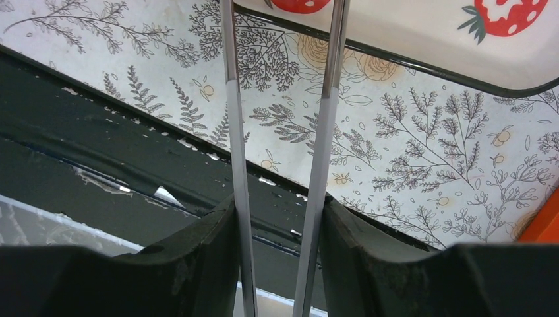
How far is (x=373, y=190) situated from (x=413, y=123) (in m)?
0.06

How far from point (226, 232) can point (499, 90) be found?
7.86 inches

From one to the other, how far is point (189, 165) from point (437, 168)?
206 mm

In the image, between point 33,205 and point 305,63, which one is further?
point 33,205

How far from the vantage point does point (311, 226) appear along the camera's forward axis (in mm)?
128

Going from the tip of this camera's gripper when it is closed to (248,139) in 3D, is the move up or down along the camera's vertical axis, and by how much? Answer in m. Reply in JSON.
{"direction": "up", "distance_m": 0.036}

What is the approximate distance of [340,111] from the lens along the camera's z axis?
0.22 m

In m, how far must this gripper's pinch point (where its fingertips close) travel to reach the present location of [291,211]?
0.11

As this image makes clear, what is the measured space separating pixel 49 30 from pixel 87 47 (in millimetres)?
25

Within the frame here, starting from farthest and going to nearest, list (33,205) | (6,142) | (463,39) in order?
(33,205), (6,142), (463,39)

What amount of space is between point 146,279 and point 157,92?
0.621ft

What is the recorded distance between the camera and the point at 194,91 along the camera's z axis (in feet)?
0.69

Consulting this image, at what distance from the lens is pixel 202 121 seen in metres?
0.22

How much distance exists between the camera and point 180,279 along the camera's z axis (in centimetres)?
6.1

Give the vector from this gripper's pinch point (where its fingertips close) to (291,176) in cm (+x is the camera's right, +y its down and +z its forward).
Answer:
(0.8, -0.6, 9.0)

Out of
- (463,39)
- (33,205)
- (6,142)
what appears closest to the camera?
(463,39)

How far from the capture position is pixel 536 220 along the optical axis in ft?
0.84

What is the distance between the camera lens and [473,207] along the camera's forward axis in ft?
0.83

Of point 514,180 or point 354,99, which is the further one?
point 514,180

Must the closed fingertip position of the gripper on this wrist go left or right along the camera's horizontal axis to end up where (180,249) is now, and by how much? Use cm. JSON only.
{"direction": "left", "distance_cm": 2.6}

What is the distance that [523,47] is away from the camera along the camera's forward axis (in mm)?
192

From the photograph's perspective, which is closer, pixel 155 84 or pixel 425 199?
pixel 155 84

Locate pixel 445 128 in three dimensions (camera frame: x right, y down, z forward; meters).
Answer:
(0.128, -0.026, 0.221)

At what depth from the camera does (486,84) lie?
18.8cm

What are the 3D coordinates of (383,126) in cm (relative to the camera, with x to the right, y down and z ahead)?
(7.8, -2.7, 22.1)

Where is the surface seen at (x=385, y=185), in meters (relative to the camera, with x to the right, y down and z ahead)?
(0.088, 0.020, 0.244)

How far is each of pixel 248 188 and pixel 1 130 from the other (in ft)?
0.65
